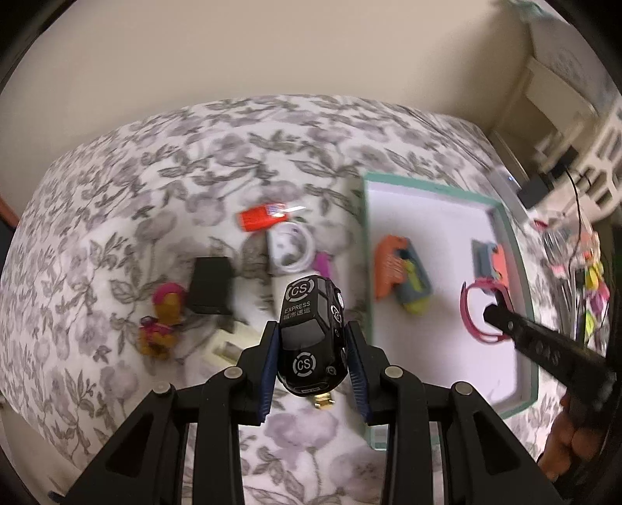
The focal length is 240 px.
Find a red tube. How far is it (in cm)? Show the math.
Position in the image: (259, 218)
Opposite edges: (240, 224), (299, 205)
Size in the image = sqrt((299 - 240)^2 + (224 - 205)^2) = 62 px
Actual size ≈ 6.8 cm
Distance = focal length * actual size / size in the image = 240 * 6.8 / 62 = 26.3 cm
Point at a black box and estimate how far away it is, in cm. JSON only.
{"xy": [210, 286], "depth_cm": 20.4}
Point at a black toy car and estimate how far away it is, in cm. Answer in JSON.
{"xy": [312, 334], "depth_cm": 10.4}
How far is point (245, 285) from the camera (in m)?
0.234
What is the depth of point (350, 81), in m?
0.376
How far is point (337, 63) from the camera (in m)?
0.342
